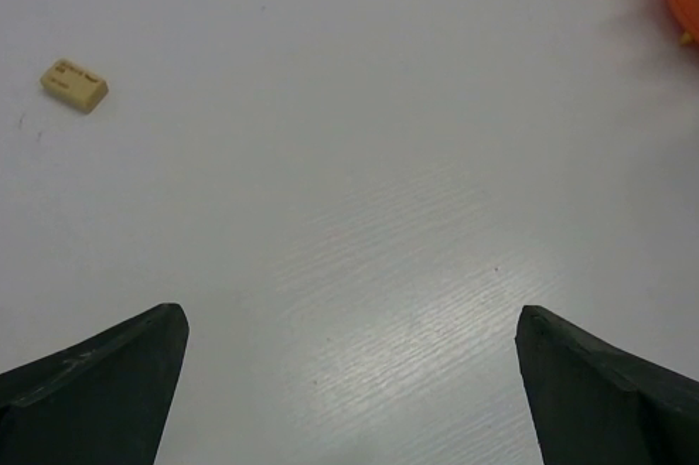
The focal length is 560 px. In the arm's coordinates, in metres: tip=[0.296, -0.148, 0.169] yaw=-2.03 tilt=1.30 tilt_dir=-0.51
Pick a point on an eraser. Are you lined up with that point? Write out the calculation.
Eraser: pixel (65, 81)
Where the gripper would land if lowered straight down: (310, 406)
Offset right in the image ≈ -0.161 m
Offset up in the image ≈ 0.189 m
Image right, in the arm's axes = (cos(yaw), sin(yaw)) = (cos(-2.03), sin(-2.03)) = (-0.443, -0.896)
Image up, in the arm's axes = (-sin(yaw), cos(yaw)) = (0.896, -0.443)
Move = offset right * image right + offset up * image up = -0.161 * (-0.443, -0.896) + 0.189 * (0.896, -0.443) = (0.241, 0.061) m
Goal = tip + move = (0.296, -0.148) + (0.241, 0.061) = (0.537, -0.087) m
Length of the move = sqrt(0.241^2 + 0.061^2) = 0.249 m
Lined up (within 0.02 m)? 0.249 >= 0.02, so no
